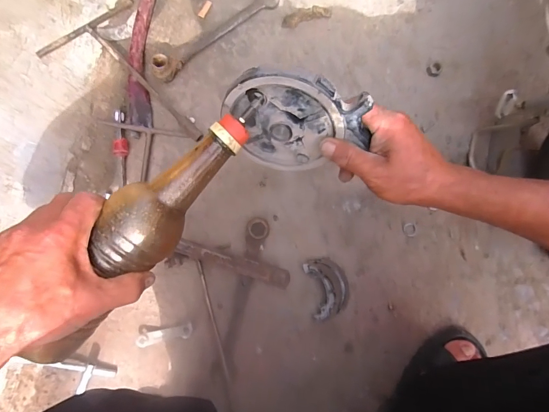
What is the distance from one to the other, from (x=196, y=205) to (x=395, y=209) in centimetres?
35.4

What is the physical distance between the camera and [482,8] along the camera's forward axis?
64.1 centimetres

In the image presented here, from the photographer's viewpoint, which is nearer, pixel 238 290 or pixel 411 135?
pixel 411 135

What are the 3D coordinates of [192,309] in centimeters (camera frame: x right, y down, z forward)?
(-14.2, 17.9, 59.4)

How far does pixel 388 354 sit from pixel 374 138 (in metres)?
0.428

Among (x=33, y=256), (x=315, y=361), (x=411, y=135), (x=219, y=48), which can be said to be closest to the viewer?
(x=33, y=256)

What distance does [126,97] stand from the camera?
2.074 ft

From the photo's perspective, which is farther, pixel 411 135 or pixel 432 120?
pixel 432 120

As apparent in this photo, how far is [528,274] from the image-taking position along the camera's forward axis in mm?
603

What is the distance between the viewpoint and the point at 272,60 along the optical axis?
644mm

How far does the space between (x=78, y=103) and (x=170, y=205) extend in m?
0.444

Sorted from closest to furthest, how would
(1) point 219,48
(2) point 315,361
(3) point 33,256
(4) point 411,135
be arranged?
1. (3) point 33,256
2. (4) point 411,135
3. (2) point 315,361
4. (1) point 219,48

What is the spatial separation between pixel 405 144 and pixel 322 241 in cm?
32.3

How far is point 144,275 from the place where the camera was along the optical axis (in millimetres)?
316

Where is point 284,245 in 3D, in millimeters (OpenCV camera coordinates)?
(18, 69, 607)

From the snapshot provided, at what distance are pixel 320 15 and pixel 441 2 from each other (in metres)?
0.231

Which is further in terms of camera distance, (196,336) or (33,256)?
(196,336)

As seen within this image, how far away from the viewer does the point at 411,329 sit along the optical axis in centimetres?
59.5

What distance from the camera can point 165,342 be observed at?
1.941 feet

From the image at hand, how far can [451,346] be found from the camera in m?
0.562

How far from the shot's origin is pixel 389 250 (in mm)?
602

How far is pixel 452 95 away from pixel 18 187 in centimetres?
78.9

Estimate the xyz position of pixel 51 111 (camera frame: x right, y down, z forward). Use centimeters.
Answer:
(-38.8, -16.5, 59.8)
